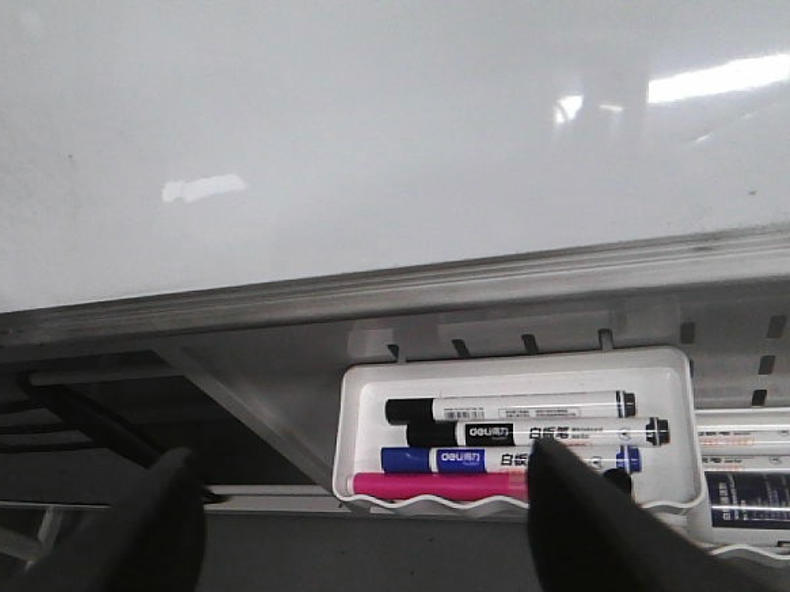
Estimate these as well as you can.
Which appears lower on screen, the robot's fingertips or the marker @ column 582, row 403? the robot's fingertips
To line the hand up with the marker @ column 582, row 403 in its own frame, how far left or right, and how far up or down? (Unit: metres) right: 0.13 m / down: 0.11 m
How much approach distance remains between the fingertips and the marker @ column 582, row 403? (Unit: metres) approximately 0.23 m
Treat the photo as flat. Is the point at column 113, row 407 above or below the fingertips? above
